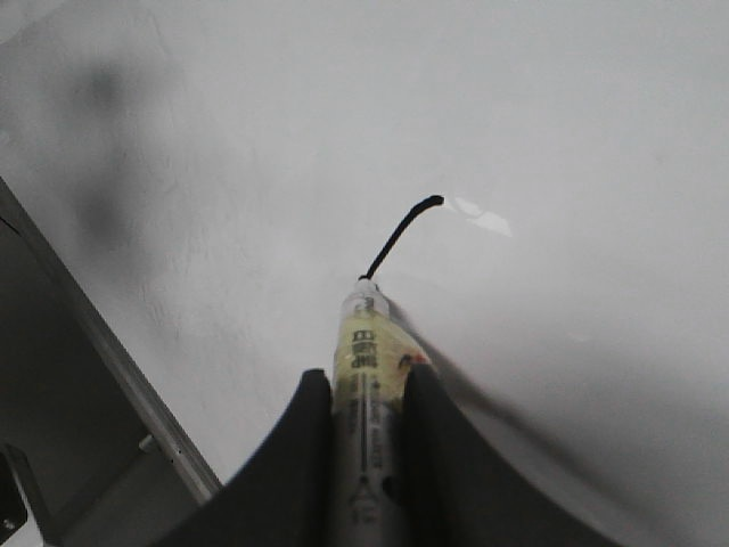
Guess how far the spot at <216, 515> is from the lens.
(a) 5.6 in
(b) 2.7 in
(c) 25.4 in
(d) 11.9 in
b

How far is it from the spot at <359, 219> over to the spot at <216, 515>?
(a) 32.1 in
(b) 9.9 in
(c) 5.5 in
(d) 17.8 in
c

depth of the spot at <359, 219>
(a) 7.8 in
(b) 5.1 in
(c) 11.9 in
a

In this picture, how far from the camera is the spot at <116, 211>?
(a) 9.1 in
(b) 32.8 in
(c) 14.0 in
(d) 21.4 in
c

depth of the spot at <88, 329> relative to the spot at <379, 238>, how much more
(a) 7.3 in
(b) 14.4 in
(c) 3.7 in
a

